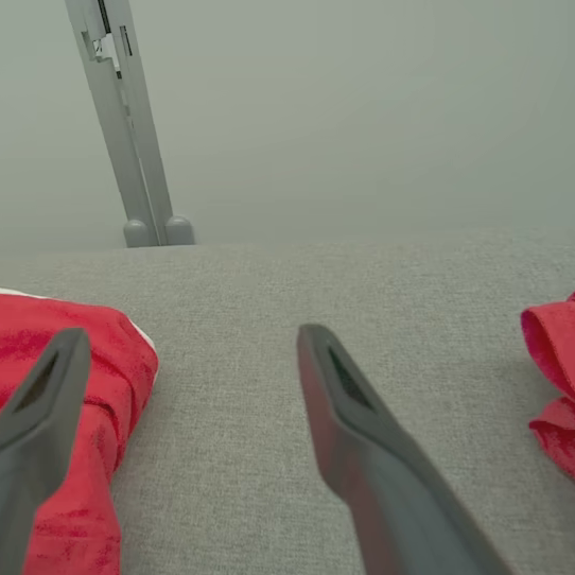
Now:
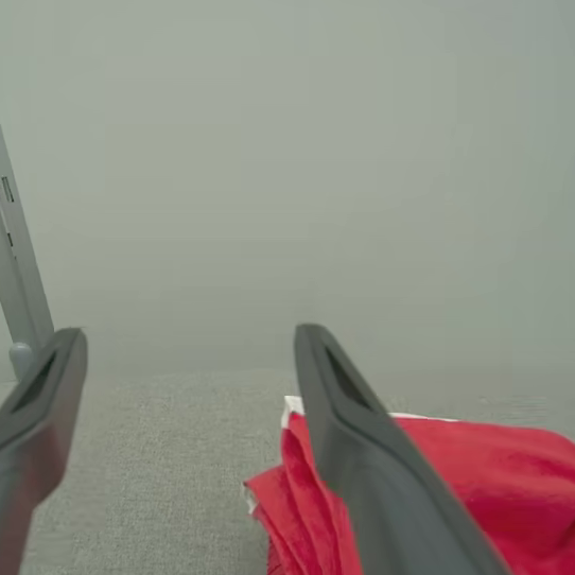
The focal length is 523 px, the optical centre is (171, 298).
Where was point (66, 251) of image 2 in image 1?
[188, 116]
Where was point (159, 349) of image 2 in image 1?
[285, 227]
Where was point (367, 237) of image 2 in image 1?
[551, 88]
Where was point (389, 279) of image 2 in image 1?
[570, 142]
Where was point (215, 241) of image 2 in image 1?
[362, 97]
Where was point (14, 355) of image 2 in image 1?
[128, 232]
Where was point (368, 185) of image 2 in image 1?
[562, 20]
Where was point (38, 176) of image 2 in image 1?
[161, 26]
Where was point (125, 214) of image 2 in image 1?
[258, 68]
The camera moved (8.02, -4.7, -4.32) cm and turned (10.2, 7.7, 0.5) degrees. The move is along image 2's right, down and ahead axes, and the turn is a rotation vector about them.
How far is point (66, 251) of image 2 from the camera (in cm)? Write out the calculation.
Same point in image 1: (188, 116)
Lens distortion: small
Corrected for the turn = (188, 116) rotated by (-10.2, -7.7, -0.5) degrees = (117, 215)
Parallax in x = 117 - 66 = 51 px
Pixels from centre = 117 - 171 = -54 px
Depth = (focal length * move right - pixels from centre * move ahead) / parallax = (523 * 8.02 - (-54) * (-4.32)) / 51 = (4194.46 - 233.28) / 51 = 3961.18 / 51 = 77.7 cm
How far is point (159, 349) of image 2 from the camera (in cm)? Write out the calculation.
Same point in image 1: (285, 227)
Lens distortion: small
Corrected for the turn = (285, 227) rotated by (-10.2, -7.7, -0.5) degrees = (212, 320)
Parallax in x = 212 - 159 = 53 px
Pixels from centre = 212 - 171 = 41 px
Depth = (focal length * move right - pixels from centre * move ahead) / parallax = (523 * 8.02 - 41 * (-4.32)) / 53 = (4194.46 - (-177.12)) / 53 = 4371.58 / 53 = 82.5 cm
